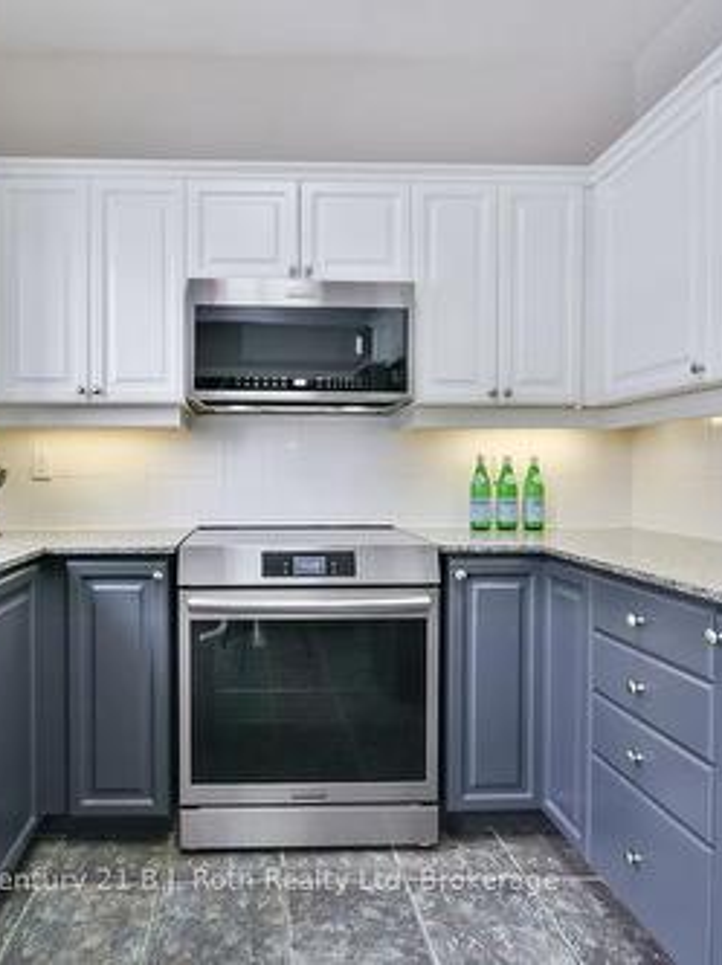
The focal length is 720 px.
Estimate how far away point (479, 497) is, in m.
2.75
